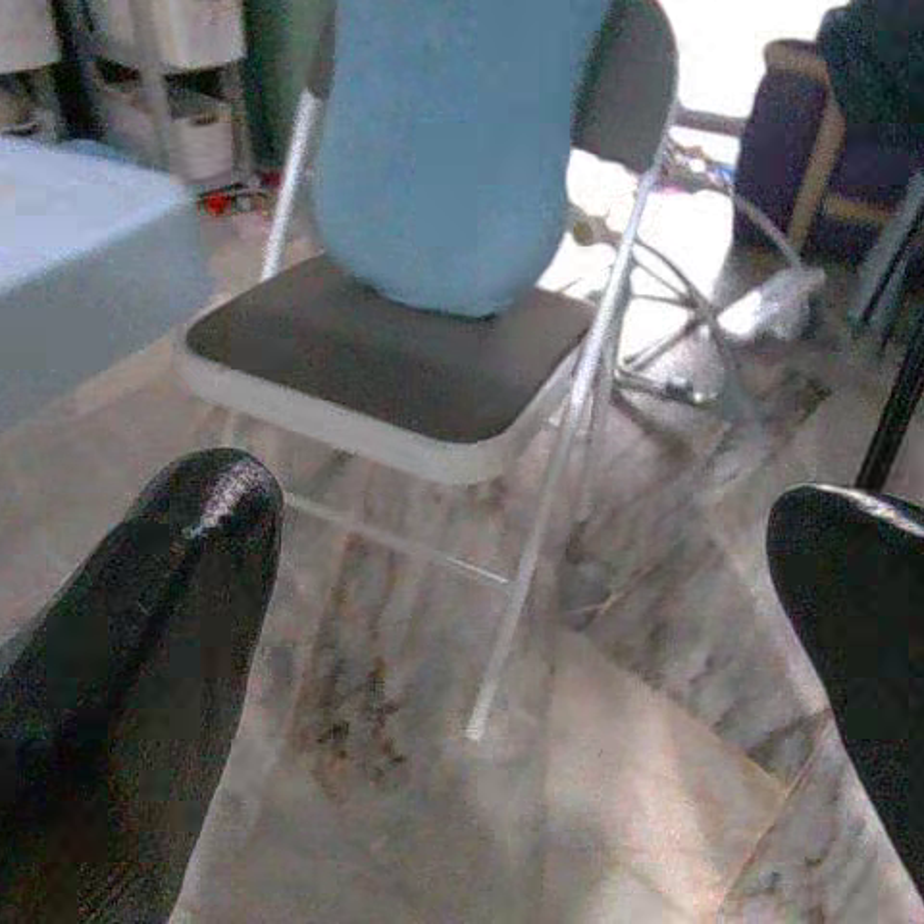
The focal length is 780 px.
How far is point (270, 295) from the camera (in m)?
0.798
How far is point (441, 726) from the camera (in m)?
0.863
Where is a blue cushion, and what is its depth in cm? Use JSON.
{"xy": [407, 183], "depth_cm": 76.1}
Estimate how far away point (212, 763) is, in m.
0.083
